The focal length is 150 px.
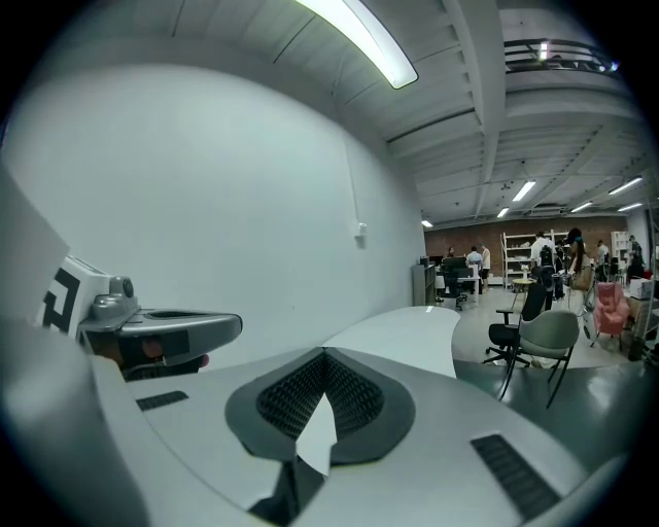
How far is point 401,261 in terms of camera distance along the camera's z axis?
140.9 cm

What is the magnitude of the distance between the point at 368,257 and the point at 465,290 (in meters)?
4.906

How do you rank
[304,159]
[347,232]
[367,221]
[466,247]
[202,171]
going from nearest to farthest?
[202,171]
[304,159]
[347,232]
[367,221]
[466,247]

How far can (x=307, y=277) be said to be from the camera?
66.4 cm

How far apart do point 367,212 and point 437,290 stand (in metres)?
1.918

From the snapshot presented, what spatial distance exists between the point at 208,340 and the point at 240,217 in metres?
0.483

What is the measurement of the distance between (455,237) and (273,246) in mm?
5950

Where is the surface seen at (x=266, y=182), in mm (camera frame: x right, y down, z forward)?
(-237, -340, 540)

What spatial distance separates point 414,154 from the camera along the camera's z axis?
1.736 metres

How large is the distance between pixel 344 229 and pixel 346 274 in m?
0.251

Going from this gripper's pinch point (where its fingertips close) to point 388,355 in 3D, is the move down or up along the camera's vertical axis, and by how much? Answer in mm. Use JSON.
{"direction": "down", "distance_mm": 302}

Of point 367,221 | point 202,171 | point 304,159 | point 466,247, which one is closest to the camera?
point 202,171

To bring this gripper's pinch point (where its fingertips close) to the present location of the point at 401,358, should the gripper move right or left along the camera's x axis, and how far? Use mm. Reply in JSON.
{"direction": "right", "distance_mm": 301}

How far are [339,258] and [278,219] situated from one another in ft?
1.206

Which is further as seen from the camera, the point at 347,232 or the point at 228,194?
the point at 347,232

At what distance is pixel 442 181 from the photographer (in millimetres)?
2362

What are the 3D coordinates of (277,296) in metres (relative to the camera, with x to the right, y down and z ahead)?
(-0.185, 0.102, 0.565)

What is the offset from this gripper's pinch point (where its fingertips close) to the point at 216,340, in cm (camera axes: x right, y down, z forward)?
(-8.8, 0.8, 0.5)

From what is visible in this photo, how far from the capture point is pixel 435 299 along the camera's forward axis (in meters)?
2.029

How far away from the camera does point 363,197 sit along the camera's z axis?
100.2cm

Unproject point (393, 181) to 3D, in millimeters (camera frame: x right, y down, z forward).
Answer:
(702, -925, 1437)

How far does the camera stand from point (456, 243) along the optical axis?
169.10 inches

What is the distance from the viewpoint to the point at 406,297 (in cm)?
148.8

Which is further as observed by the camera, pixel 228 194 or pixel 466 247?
pixel 466 247

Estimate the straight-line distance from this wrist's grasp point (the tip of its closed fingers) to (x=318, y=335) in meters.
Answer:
0.637

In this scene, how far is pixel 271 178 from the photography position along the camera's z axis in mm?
554

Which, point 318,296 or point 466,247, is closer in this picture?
point 318,296
